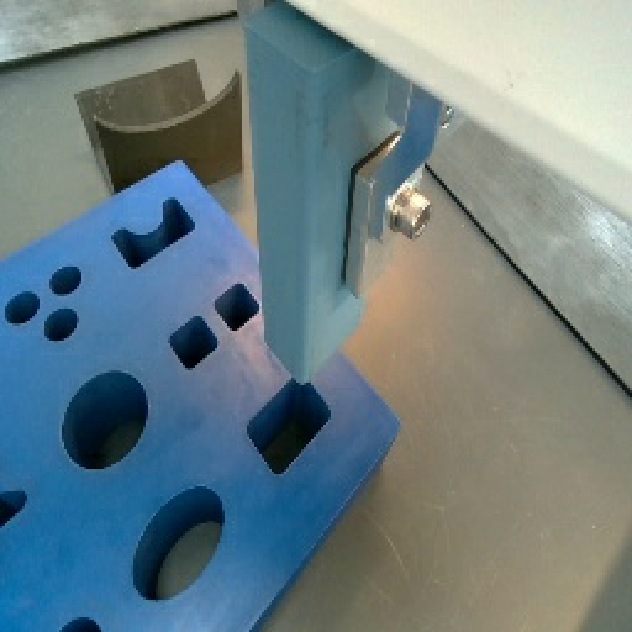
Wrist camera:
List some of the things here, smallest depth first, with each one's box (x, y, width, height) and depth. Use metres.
1. blue board with holes: [0, 163, 397, 469], 0.199 m
2. gray curved metal block: [77, 59, 165, 131], 0.385 m

